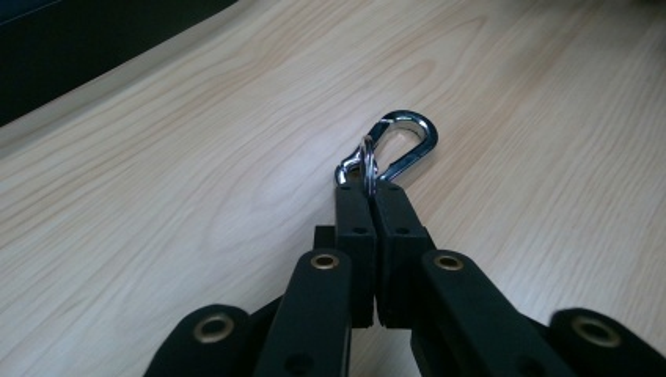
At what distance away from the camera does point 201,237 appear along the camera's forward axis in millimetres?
109

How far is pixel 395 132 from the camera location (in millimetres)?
134

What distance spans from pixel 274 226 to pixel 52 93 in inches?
4.01

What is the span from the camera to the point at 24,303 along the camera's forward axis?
0.317 feet

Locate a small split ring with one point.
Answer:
(366, 161)

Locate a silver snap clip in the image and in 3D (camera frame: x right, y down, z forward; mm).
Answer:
(404, 142), at (28, -18, 132)

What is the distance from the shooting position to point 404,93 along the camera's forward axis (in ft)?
0.473

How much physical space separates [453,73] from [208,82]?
10.7 cm

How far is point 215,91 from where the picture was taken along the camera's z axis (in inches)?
5.48

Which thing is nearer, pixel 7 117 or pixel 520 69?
pixel 7 117

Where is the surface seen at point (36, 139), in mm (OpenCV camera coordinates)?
(-108, -18, 124)

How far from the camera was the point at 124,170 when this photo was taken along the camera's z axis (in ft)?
0.391

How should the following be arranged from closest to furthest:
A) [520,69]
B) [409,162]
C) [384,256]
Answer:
[384,256] → [409,162] → [520,69]

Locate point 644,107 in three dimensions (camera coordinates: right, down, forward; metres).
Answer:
(0.136, -0.035, 0.148)

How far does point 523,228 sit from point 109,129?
0.154m

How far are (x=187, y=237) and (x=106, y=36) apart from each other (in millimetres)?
88

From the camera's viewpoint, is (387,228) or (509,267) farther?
(509,267)

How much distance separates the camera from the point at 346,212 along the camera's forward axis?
83mm

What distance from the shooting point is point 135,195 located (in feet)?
0.377
